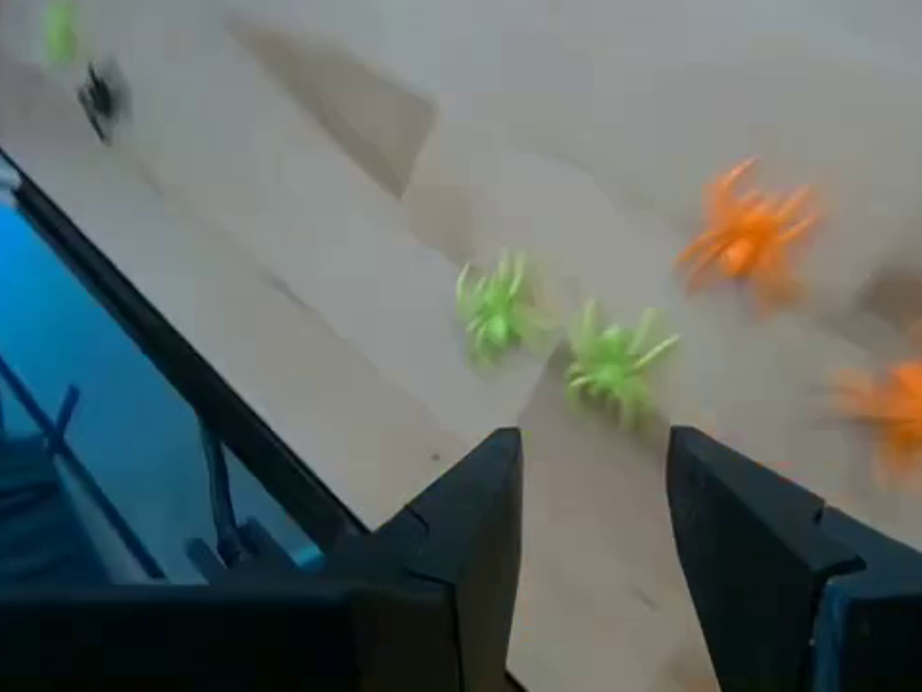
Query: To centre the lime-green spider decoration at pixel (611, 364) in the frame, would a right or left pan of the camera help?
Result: Right.
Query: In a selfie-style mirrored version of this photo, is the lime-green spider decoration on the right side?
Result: No.
